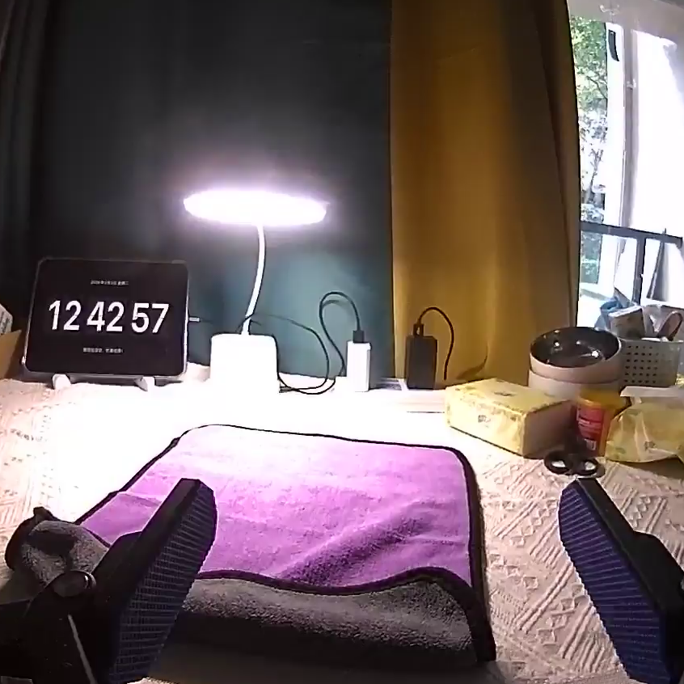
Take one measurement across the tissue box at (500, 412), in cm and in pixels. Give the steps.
Actual size ≈ 15.4 cm
Opposite edges: (444, 394), (568, 436)
Apparent size = sqrt((568 - 444)^2 + (436 - 394)^2) = 131 px
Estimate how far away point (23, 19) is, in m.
0.529
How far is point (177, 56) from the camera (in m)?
0.628
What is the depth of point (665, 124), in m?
2.126
